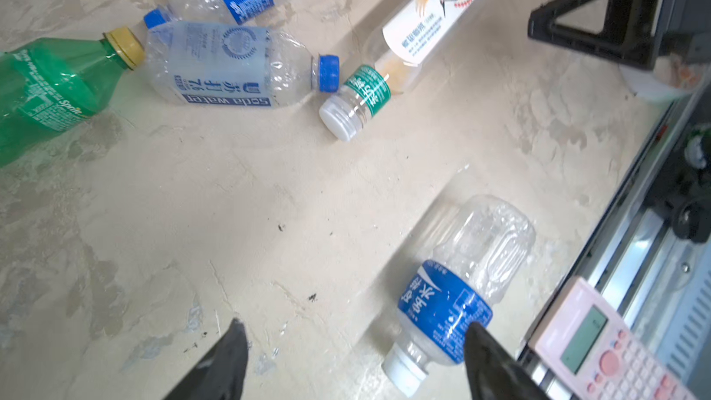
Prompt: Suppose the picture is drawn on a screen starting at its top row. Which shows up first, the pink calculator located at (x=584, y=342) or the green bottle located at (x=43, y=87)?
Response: the green bottle

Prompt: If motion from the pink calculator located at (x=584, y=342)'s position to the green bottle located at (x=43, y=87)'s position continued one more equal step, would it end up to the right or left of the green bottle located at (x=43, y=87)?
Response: left

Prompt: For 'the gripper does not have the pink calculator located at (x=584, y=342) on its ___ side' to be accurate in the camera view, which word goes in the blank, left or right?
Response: left

